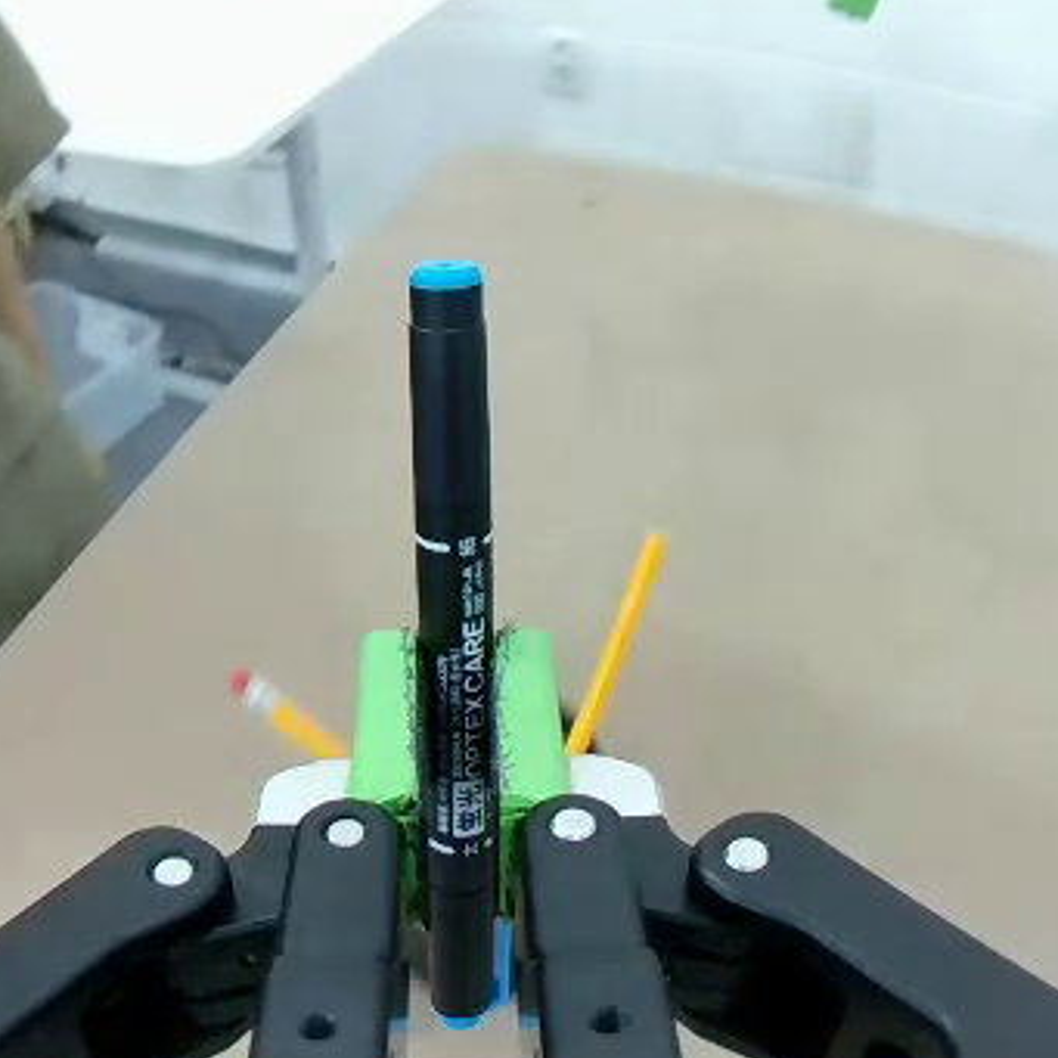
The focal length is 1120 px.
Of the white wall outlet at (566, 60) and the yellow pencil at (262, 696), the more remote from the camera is the white wall outlet.
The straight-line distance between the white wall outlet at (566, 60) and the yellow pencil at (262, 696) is 153.7 centimeters.
